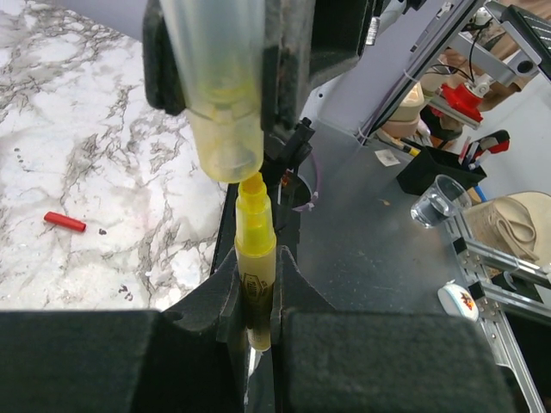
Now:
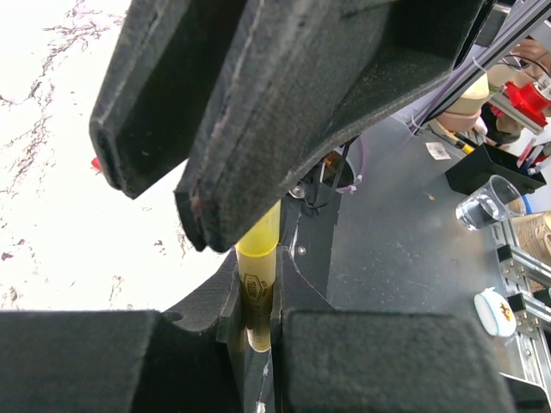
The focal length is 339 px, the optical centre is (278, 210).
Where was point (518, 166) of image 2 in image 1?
[460, 163]
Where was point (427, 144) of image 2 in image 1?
[376, 152]
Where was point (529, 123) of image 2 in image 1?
[467, 120]
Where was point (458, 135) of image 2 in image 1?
[404, 140]
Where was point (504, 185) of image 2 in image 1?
[450, 183]
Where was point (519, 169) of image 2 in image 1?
[461, 166]
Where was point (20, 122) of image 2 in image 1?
out of view
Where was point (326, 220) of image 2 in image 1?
[289, 240]
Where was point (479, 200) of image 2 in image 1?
[429, 200]
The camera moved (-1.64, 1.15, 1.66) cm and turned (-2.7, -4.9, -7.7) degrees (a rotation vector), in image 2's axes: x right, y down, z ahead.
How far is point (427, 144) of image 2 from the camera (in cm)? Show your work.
In image 1: (376, 152)
Lens distortion: small
With the camera's turn undone = (376, 152) rotated by (2.7, 4.9, 7.7) degrees = (418, 150)
Parallax in x = 418 − 427 = -9 px, too small to triangulate
Depth by eye ≈ 78.4 cm
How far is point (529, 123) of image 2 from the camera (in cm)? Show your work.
In image 1: (467, 120)
Lens distortion: small
With the camera's turn undone = (467, 120) rotated by (2.7, 4.9, 7.7) degrees = (522, 127)
Parallax in x = 522 − 529 = -7 px, too small to triangulate
Depth by eye ≈ 121.3 cm
